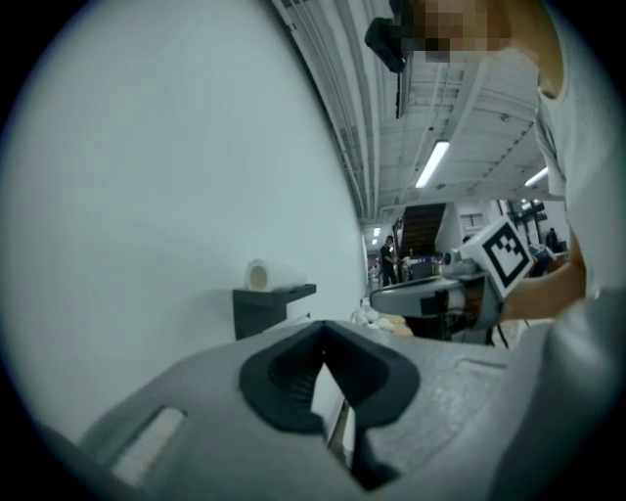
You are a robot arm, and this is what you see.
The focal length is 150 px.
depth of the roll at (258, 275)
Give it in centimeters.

~22.4 centimeters

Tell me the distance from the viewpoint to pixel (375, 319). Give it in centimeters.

~110.4 centimeters

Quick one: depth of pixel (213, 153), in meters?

~0.195 meters

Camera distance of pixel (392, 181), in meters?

~2.534 meters

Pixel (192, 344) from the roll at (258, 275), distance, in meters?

~0.141 meters

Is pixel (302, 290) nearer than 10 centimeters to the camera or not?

no

